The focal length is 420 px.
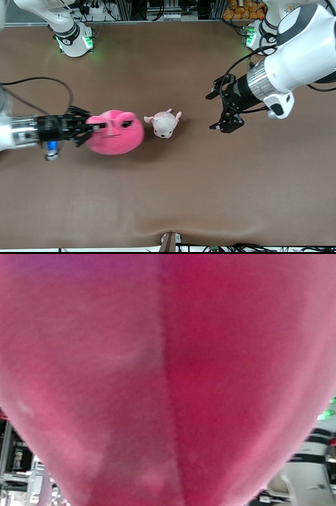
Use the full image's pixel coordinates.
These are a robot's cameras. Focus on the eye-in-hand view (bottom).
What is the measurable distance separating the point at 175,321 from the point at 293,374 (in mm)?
44

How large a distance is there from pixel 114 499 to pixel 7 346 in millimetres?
55

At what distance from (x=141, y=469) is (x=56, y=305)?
0.054 metres

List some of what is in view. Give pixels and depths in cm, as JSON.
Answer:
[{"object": "toy", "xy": [163, 351], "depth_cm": 12.4}]

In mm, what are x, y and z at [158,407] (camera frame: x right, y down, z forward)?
(-3, 8, 124)

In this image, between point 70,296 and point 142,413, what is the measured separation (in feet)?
0.128

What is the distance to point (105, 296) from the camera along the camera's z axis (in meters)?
0.122

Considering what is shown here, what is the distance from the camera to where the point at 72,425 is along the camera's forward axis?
0.122m

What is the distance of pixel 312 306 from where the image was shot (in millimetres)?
143

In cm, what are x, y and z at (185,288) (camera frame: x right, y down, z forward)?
(0.5, -2.6, 12.7)

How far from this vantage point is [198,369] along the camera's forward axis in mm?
128

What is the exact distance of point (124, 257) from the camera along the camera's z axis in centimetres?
12.3

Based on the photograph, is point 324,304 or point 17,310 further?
point 324,304

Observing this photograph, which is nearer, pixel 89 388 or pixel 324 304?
pixel 89 388

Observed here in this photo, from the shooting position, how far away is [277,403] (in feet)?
0.454

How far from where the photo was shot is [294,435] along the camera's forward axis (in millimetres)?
150

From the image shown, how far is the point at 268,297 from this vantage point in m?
0.135
